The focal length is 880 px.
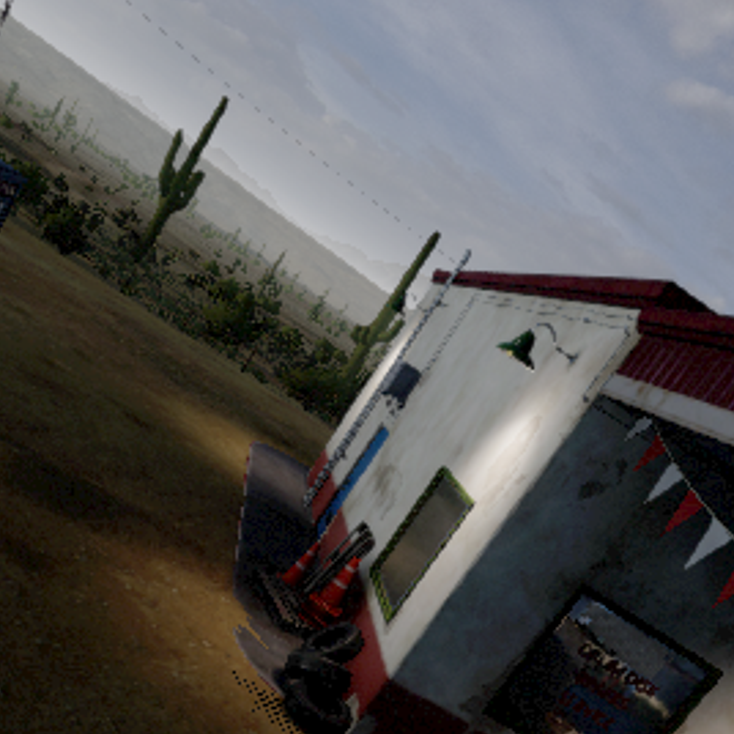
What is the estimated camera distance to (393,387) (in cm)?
1425

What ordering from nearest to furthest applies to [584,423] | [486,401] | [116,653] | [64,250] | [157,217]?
[116,653] < [584,423] < [486,401] < [64,250] < [157,217]

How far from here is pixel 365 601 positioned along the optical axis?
33.0 feet

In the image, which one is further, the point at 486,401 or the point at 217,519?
the point at 217,519

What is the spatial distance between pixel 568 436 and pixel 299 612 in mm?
4069

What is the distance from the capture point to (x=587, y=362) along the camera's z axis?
856cm

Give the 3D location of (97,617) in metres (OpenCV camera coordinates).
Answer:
(-2.40, 2.24, 7.34)

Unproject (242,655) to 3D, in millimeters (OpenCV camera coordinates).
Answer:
(-1266, 2953, 8438)

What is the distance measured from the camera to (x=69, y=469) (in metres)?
10.4

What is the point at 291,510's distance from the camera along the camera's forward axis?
1534 cm

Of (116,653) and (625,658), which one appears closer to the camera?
(116,653)

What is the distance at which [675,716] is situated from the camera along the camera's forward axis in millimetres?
8370

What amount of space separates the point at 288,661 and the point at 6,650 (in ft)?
10.5

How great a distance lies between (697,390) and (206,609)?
5.29m

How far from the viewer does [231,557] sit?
36.6ft

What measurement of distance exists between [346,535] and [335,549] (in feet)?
3.09

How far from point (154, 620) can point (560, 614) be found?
12.6ft

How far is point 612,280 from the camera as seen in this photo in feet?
29.8

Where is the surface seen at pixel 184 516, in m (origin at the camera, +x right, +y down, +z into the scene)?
(-2.46, 2.05, 11.47)

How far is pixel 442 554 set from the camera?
346 inches

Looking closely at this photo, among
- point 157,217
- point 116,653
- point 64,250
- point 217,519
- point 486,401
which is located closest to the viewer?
point 116,653

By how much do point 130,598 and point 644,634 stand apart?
497 centimetres

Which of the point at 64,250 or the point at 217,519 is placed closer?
the point at 217,519
